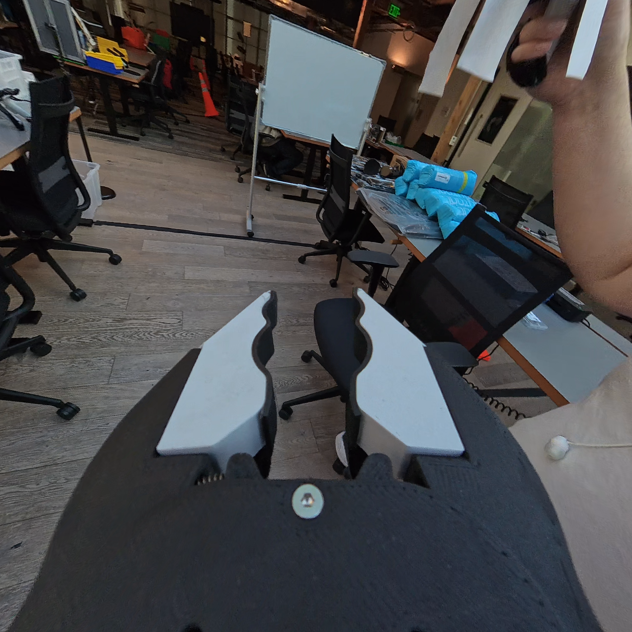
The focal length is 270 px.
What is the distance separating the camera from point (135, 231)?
2.151 m

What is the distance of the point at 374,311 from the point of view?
0.113m

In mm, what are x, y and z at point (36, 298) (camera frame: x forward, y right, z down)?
(1470, -1539, -95)

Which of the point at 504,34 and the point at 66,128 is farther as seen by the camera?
the point at 66,128

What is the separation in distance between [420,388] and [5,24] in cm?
718.6

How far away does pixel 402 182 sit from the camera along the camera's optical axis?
1.704m

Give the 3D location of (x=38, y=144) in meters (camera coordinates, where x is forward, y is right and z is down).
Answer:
(1.099, -1.143, -0.708)

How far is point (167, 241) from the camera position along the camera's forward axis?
7.115ft

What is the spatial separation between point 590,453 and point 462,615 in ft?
1.005

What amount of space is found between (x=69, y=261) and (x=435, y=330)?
7.275 feet

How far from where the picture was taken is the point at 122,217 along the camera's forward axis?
2248 millimetres

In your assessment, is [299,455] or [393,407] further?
[299,455]

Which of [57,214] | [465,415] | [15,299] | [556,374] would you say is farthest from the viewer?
[15,299]

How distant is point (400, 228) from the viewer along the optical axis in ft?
4.277

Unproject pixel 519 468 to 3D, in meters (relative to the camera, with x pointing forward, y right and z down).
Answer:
(0.059, 0.045, 0.034)

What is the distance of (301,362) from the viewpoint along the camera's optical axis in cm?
163.0

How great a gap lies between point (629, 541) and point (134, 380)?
155.7cm

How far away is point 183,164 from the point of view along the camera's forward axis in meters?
3.488

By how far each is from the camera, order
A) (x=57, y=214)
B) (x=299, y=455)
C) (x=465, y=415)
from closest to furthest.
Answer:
(x=465, y=415) → (x=299, y=455) → (x=57, y=214)

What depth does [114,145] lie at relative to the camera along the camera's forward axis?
3311 mm

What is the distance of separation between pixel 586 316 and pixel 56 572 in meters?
1.596

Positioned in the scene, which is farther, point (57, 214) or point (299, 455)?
point (57, 214)

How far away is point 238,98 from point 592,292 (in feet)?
15.488
